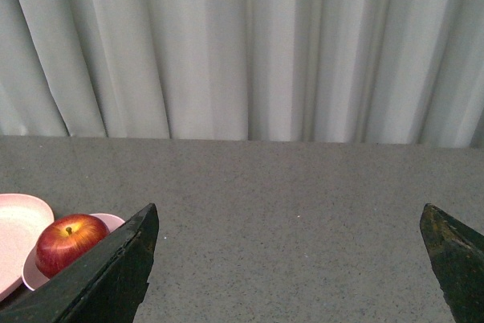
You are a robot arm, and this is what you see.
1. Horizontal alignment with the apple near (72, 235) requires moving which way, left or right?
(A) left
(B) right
(A) left
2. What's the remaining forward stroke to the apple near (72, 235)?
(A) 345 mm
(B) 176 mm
(B) 176 mm
